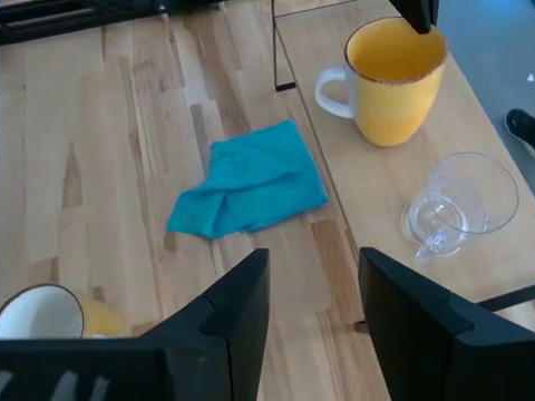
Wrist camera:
(1) Should the end effector go left or right so it's aligned with the teal cloth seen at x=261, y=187? Use a full sentence.
Solution: For alignment with the teal cloth, the direction of travel is left.
(2) To center the gripper on the orange-lined mug seen at x=392, y=71, go left or right? Use a full sentence.
Solution: The side of the gripper that the orange-lined mug seen at x=392, y=71 is on is the right.
(3) what depth is the teal cloth at
Tell me briefly.
Solution: The teal cloth lies at roughly 52.7cm from the camera.
